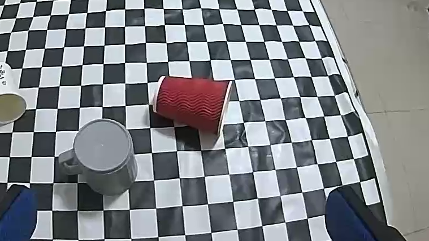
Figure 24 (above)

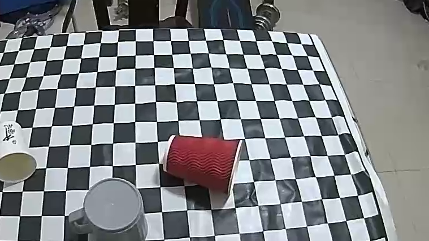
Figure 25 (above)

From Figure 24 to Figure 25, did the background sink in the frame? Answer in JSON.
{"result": "yes"}
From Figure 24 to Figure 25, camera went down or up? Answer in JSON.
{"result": "up"}
